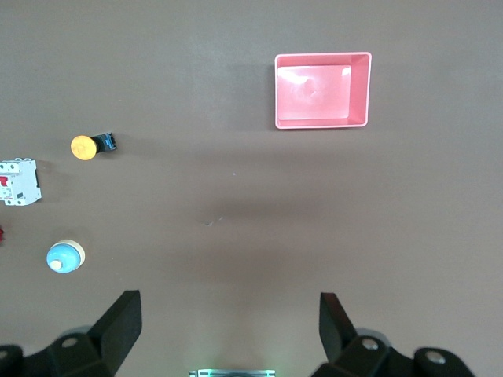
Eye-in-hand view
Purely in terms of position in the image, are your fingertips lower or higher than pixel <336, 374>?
Higher.

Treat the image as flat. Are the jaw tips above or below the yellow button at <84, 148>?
Below.

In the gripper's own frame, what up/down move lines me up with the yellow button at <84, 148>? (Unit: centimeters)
8.7 cm up.

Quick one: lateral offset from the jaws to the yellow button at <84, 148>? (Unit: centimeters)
25.1 cm to the left.

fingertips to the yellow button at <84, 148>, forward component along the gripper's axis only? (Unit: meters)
About 0.325 m.

